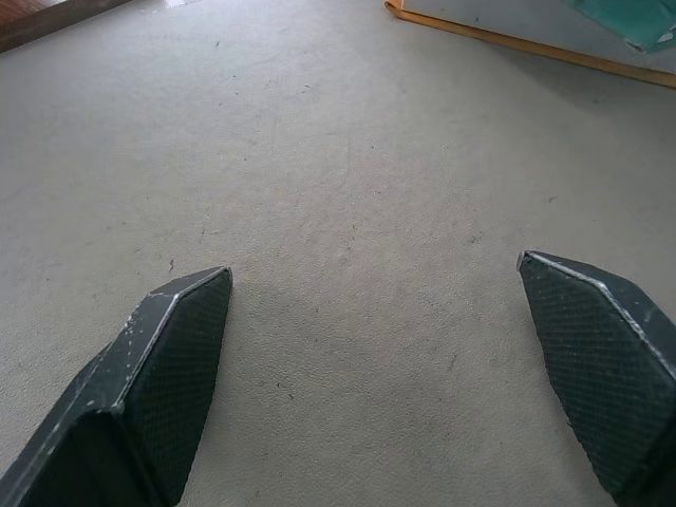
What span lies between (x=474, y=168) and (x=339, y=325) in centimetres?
7.0

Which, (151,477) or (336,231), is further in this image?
(336,231)

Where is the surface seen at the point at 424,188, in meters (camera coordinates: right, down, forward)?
(0.026, -0.021, 0.128)

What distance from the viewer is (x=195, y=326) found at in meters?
0.078

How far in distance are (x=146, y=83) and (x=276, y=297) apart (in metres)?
0.102

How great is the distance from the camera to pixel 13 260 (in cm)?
11.2

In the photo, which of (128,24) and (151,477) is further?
(128,24)

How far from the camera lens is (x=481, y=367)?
0.096 metres

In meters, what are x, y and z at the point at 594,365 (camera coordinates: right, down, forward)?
(0.045, 0.020, 0.073)

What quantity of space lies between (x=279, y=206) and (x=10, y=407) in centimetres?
8.0

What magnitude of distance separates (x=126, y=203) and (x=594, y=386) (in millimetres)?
125

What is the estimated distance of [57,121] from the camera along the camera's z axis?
0.468 ft

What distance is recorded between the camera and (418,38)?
177 millimetres

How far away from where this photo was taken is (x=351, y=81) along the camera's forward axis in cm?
15.8

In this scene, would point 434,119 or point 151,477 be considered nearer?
point 151,477

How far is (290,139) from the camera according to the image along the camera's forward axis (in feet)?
0.457

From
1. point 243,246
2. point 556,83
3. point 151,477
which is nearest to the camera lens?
point 151,477

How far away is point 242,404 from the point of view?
9.1 cm

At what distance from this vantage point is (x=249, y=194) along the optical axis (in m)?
0.126

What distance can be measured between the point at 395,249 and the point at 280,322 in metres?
0.037

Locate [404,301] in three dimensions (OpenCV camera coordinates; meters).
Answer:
(0.017, 0.012, 0.106)

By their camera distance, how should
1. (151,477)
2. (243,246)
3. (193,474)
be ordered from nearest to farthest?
(151,477) < (193,474) < (243,246)

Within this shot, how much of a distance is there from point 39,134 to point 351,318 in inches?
4.87
